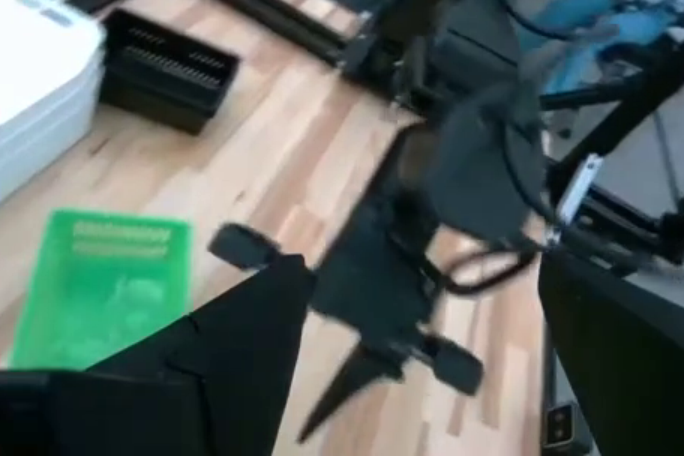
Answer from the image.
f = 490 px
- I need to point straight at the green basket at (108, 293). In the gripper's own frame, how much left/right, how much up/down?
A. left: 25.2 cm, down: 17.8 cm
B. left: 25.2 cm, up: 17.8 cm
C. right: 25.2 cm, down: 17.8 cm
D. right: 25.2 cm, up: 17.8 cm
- A. left: 25.2 cm, down: 17.8 cm
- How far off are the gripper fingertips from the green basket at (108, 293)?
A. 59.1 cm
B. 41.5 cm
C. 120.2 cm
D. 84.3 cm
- B. 41.5 cm
